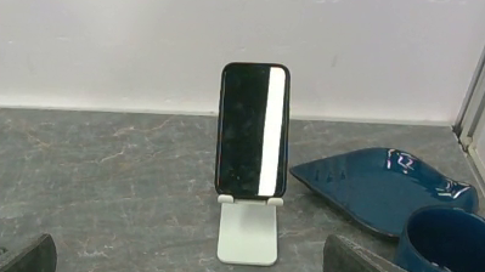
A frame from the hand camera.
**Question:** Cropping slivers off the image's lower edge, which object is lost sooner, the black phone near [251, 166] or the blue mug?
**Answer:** the blue mug

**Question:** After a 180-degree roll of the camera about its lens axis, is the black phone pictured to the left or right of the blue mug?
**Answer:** right

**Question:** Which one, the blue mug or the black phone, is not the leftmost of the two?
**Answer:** the blue mug

